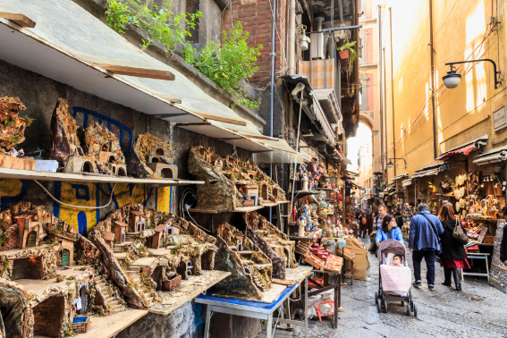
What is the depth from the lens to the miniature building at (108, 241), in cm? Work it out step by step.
Opposite edges: (114, 233), (111, 249)
Actual size parallel to the image plane ≈ 11.1 cm
Size in the image = √((114 − 111)² + (249 − 233)²) = 16 px
Focal length ≈ 340 px
Distance = focal length × actual size / size in the image = 340 × 11.1 / 16 = 235.9 cm
